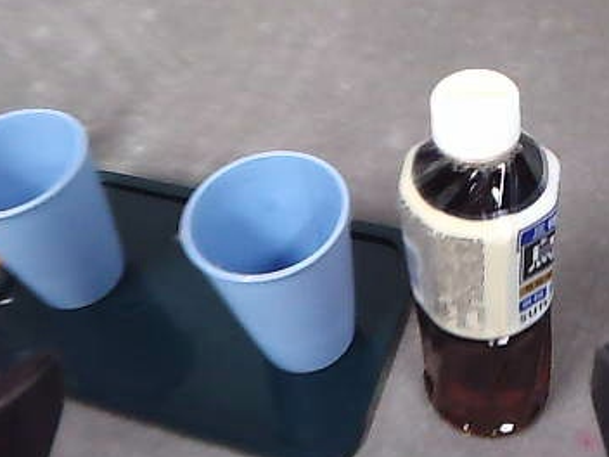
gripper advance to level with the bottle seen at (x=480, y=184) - 15.5 cm
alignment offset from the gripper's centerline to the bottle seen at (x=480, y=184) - Right by 5.4 cm, down by 2.8 cm
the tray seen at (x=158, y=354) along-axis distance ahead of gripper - 28.4 cm
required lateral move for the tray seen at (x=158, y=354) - Left
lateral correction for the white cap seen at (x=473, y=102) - Right by 4.9 cm
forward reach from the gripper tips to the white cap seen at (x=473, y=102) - 15.3 cm
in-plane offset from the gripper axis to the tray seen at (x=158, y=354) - Left by 9.9 cm, down by 18.4 cm
